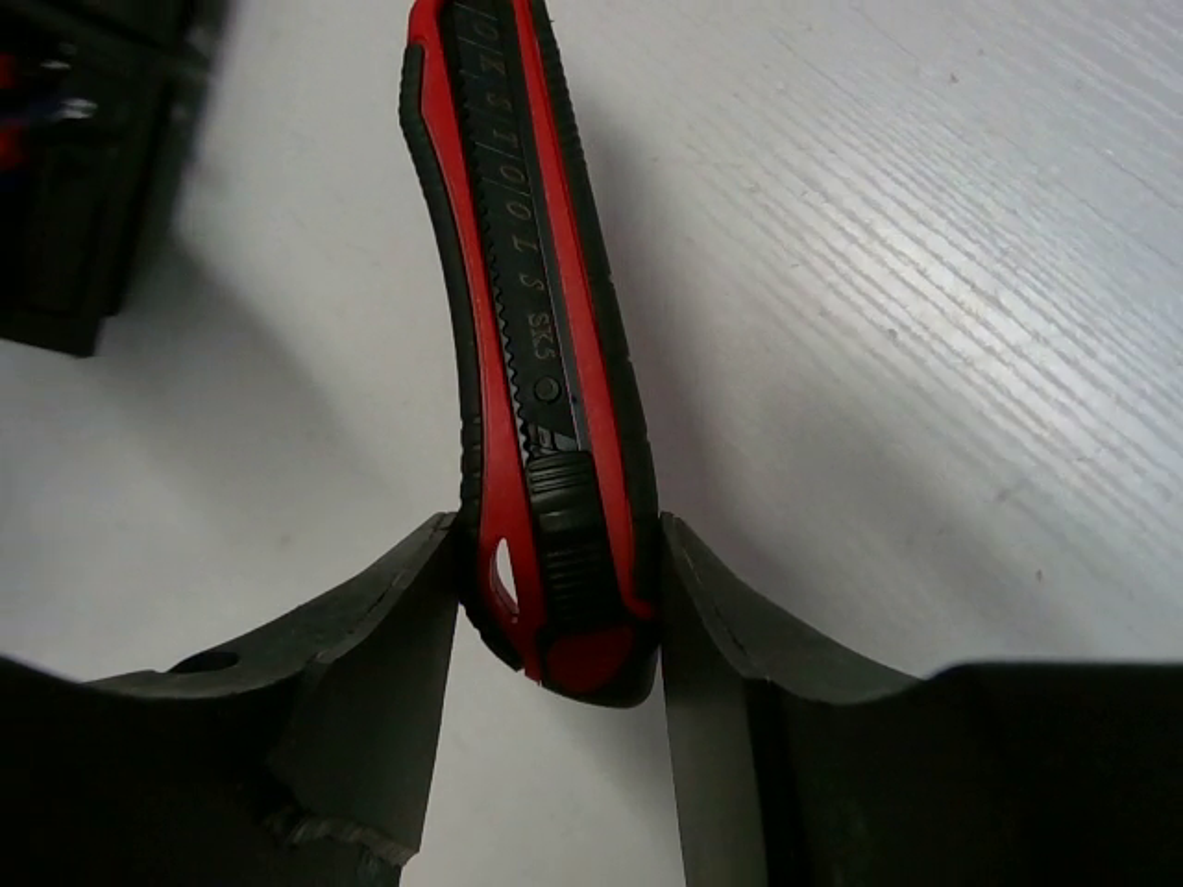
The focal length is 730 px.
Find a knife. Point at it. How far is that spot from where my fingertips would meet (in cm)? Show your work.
Where the fingertips would meet: pixel (561, 535), depth ≈ 14.9 cm
Knife: pixel (533, 333), depth ≈ 13.2 cm
Ahead = object depth - fingertip depth = 13.2 - 14.9 = -1.7 cm
Right of the fingertips ≈ -0.4 cm
Down from the fingertips ≈ -3.9 cm
Straight-line distance = √(ahead² + right² + down²) = √((-1.7)² + (-0.4)² + (-3.9)²) = 4.3 cm
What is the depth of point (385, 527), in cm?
26.2
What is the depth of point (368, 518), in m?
0.265
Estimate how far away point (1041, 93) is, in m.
0.174
